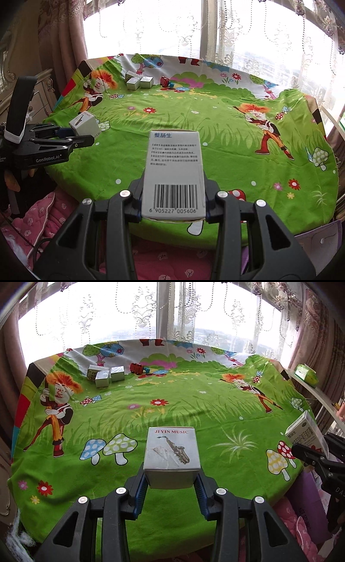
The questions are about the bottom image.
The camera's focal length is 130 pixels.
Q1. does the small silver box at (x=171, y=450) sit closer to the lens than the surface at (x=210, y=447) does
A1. yep

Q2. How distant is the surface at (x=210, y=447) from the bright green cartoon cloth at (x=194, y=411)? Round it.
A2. Around 9 centimetres, point to point.

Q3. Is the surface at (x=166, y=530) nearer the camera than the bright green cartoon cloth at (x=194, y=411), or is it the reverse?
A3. The surface at (x=166, y=530) is nearer.

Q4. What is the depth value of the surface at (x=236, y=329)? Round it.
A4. The surface at (x=236, y=329) sits about 50 centimetres away.

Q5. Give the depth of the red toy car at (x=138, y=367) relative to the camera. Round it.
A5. Approximately 41 centimetres.

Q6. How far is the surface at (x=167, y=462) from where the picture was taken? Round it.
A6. About 9 centimetres from the camera.

